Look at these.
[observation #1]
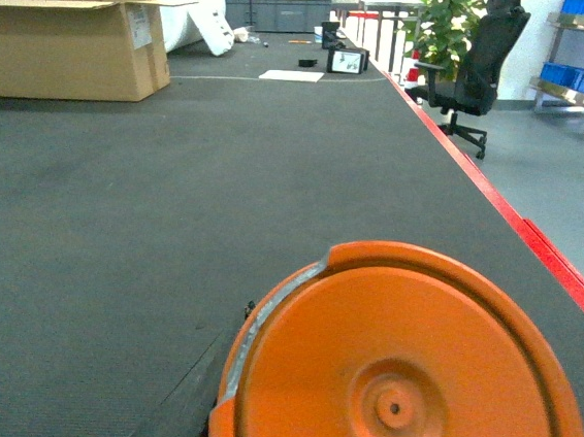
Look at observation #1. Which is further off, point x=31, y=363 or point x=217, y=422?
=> point x=31, y=363
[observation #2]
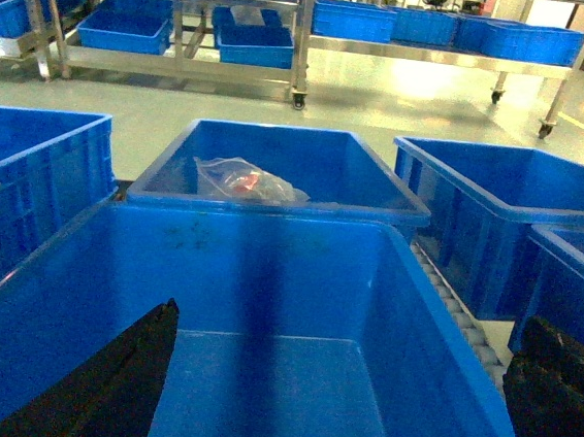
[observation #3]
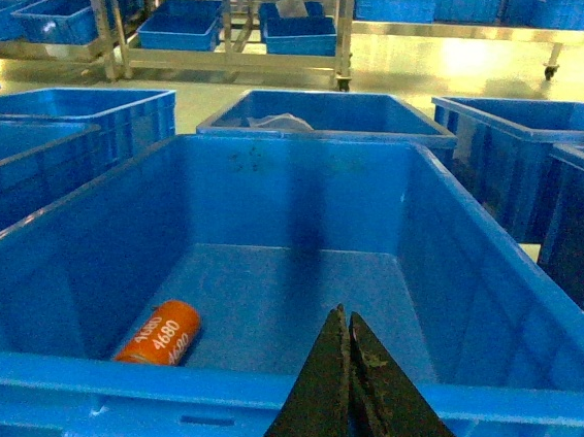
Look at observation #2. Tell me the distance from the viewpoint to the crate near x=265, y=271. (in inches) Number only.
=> 18.1
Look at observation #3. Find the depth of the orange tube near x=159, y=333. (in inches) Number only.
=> 13.7
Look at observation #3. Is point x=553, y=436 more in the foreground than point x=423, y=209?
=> Yes.
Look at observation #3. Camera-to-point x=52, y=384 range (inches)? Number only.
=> 5.7
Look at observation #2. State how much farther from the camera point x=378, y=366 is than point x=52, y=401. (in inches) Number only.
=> 13.8
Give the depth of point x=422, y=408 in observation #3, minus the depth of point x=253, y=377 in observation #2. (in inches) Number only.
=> -14.3
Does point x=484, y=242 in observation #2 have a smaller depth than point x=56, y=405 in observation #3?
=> No.
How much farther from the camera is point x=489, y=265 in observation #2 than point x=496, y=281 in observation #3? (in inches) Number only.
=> 11.7
